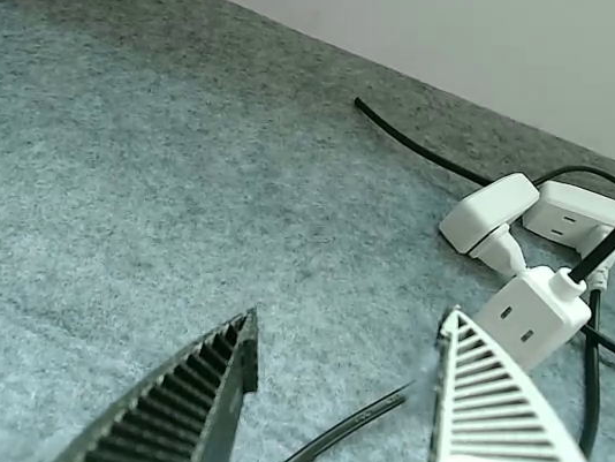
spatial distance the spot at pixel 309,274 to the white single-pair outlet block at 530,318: 10 cm
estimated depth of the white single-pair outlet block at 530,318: 21 cm
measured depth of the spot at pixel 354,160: 32 cm
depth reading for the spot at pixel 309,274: 25 cm
